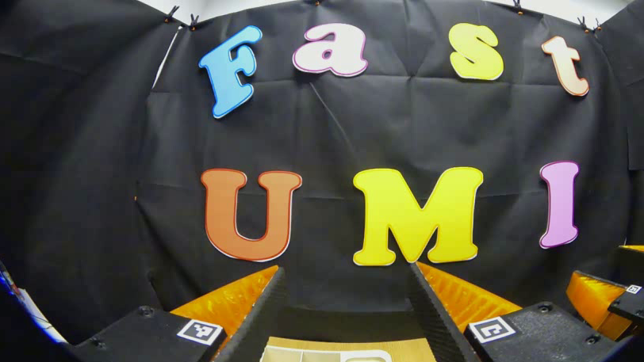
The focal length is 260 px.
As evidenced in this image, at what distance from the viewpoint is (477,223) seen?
2.076ft

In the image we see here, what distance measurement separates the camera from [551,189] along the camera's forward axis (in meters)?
0.545

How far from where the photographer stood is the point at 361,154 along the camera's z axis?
0.741 metres

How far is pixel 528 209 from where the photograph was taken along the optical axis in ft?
1.900

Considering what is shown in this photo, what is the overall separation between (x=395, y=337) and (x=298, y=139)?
0.810m

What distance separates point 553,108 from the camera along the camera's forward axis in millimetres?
573

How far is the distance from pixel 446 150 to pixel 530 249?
1.518 feet

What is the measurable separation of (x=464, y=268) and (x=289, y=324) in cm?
58.7

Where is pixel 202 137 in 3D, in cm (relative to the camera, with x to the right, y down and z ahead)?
(-45.4, -17.5, 87.0)

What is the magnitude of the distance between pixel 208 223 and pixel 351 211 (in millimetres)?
488

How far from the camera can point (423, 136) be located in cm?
70.7

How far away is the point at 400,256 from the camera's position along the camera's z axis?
684mm

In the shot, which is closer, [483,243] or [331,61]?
[483,243]

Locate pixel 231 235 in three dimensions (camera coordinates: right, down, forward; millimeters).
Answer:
(-299, 207, 787)

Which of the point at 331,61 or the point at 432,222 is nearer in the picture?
the point at 432,222

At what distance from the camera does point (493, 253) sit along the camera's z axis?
1.971ft

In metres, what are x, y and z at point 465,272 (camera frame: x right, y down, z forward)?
(0.413, 0.323, 0.621)

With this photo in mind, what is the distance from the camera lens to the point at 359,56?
786 millimetres

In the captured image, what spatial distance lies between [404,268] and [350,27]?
0.988 m

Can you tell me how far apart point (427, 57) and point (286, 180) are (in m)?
0.686
